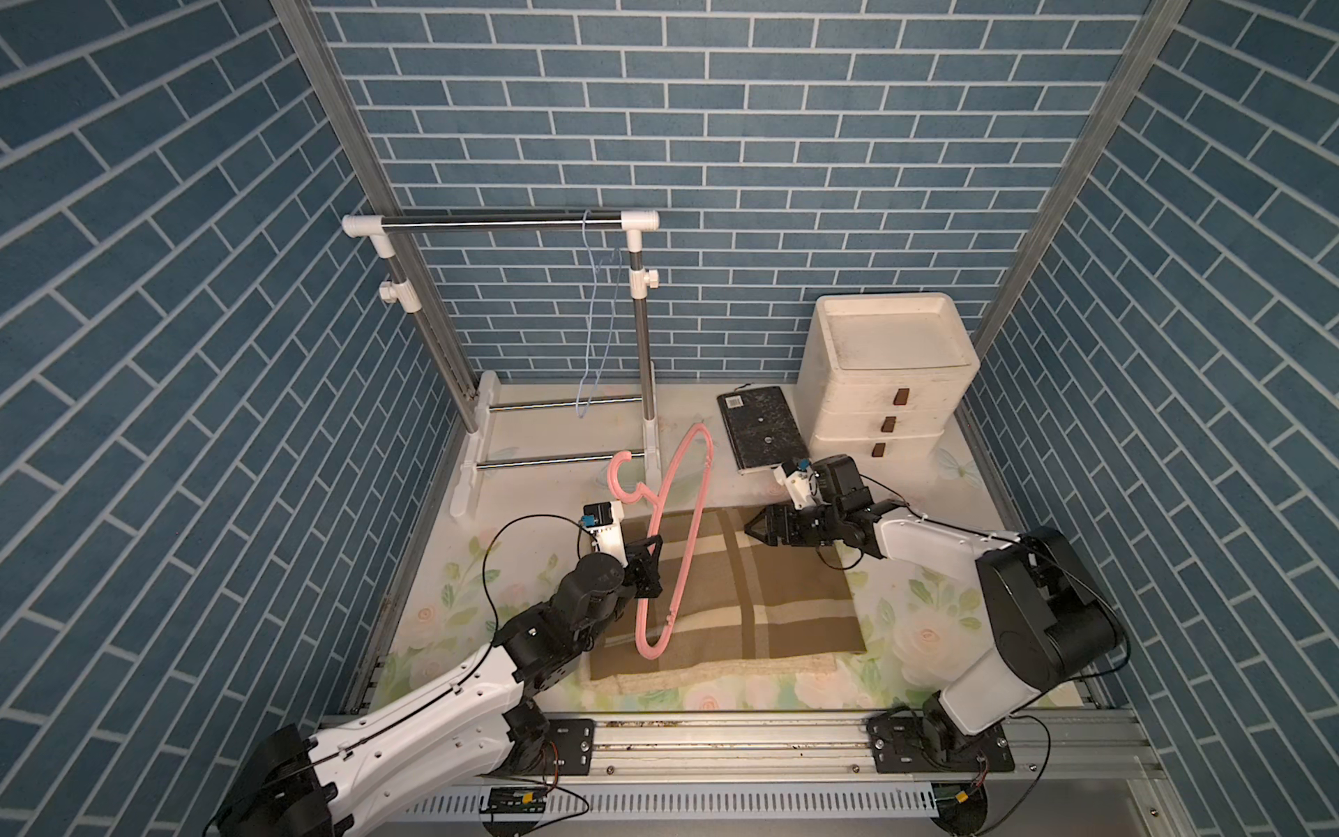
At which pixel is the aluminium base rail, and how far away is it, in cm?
(614, 775), 73.2 cm
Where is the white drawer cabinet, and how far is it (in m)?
(883, 376), 0.904 m
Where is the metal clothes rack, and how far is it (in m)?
(478, 403), 1.132 m
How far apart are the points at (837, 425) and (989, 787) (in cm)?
60.0
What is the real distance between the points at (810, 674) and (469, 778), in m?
0.496
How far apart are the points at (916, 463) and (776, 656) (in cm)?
52.0
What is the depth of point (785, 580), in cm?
89.0
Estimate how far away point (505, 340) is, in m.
1.177
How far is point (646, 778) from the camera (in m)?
0.734
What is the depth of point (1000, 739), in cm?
75.6
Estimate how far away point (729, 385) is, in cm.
123.9
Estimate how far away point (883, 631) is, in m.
0.866
